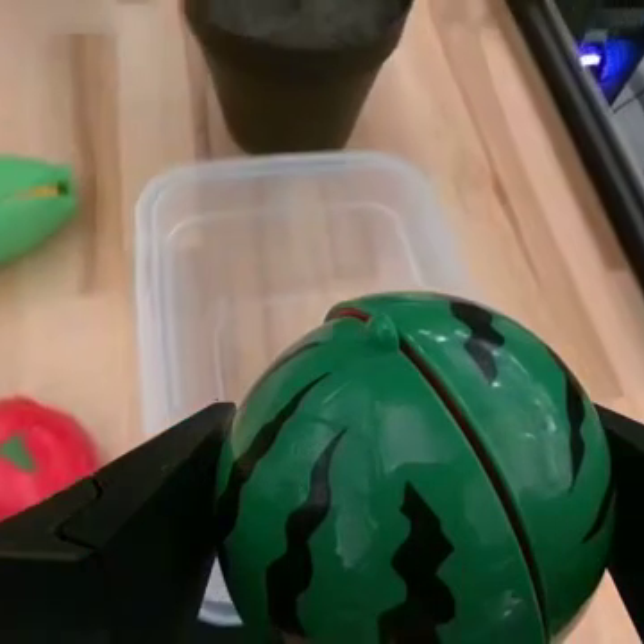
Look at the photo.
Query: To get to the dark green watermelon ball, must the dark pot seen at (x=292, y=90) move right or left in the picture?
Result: right
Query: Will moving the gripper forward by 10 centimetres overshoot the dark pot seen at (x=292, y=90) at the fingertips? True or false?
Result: false
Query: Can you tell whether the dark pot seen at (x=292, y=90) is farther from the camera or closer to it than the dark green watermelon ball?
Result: farther
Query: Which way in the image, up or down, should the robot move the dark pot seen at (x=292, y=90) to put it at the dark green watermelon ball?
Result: down
